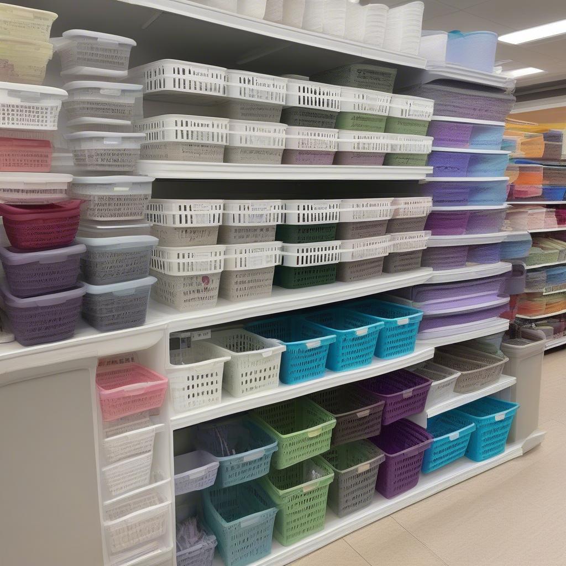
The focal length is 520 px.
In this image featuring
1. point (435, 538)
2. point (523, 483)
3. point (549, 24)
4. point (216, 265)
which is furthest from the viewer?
point (549, 24)

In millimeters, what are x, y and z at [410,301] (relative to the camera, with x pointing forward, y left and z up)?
(2553, -630, -91)

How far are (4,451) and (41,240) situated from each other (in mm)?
566

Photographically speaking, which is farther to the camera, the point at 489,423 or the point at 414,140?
the point at 489,423

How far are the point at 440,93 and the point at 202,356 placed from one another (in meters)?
1.63

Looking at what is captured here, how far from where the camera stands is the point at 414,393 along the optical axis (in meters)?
2.39

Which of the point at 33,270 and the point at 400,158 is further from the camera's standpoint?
the point at 400,158

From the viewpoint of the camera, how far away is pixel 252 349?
2.20 metres

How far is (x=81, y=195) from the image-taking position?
5.21 feet

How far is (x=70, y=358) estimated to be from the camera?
1465mm

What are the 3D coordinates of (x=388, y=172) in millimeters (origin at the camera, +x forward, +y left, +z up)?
(2260, -459, 480)

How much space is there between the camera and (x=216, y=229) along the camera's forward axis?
185 cm

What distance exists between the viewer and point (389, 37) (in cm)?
216

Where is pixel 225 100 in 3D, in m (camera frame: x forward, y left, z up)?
(1.87, 0.21, 0.66)

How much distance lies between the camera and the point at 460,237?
258cm

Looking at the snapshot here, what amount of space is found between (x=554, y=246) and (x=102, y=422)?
4.40 meters

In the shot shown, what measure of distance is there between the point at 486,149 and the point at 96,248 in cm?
203

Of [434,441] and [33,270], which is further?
[434,441]

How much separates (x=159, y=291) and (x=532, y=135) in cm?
377

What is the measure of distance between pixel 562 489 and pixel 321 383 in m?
1.55

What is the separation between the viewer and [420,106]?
7.59 ft

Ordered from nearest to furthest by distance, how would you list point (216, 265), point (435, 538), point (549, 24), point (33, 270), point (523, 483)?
point (33, 270)
point (216, 265)
point (435, 538)
point (523, 483)
point (549, 24)

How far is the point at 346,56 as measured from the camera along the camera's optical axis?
208 centimetres
